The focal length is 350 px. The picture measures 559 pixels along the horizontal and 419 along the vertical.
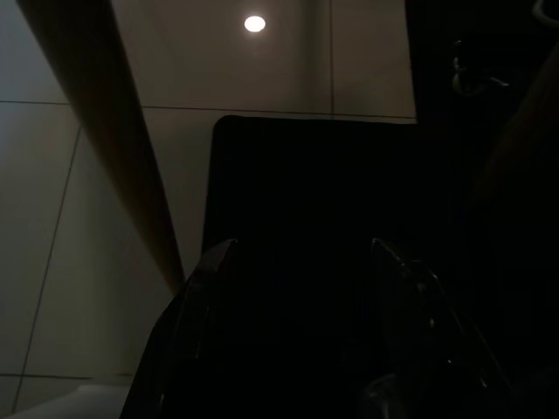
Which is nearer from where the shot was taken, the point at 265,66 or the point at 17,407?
the point at 17,407

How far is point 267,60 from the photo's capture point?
36.64 inches

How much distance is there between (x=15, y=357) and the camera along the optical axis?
2.294 feet

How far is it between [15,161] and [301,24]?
0.826 metres

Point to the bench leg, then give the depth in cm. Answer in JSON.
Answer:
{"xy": [113, 148], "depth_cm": 29.7}

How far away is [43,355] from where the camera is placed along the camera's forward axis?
2.300 ft

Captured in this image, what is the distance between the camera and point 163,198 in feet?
1.354

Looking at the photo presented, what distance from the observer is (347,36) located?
37.58 inches

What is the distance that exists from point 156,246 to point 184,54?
0.660 metres

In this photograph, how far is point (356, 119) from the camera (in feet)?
2.870

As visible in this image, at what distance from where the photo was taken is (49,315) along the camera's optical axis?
72.8cm

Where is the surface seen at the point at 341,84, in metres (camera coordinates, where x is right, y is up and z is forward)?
(0.164, 0.328, 0.905)

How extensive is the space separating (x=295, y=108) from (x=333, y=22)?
306 mm

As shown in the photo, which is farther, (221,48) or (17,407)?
(221,48)

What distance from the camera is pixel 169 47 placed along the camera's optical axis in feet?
3.094

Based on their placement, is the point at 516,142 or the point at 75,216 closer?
the point at 516,142

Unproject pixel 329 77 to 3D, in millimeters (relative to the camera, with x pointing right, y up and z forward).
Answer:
(133, 349, 912)

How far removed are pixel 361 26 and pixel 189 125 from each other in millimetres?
552
